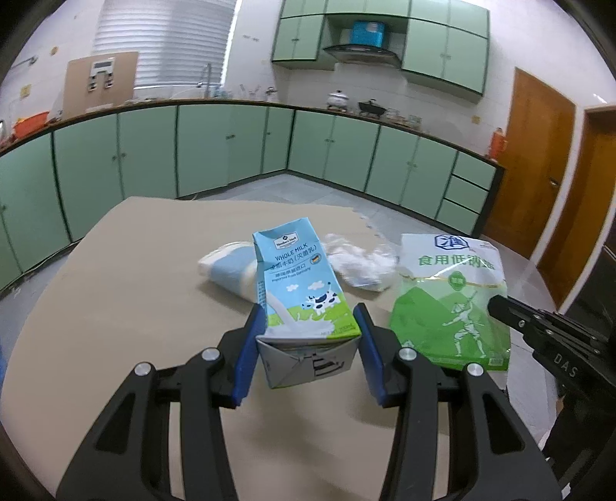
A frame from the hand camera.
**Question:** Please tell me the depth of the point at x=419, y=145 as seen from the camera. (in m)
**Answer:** 1.756

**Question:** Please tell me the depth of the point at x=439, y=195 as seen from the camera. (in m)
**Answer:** 1.840

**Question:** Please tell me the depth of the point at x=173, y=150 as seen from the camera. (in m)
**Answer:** 1.316

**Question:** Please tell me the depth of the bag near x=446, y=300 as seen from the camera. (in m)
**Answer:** 0.153

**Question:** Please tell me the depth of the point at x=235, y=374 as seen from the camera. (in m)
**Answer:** 0.070

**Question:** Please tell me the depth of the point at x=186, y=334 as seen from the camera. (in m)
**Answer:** 0.201

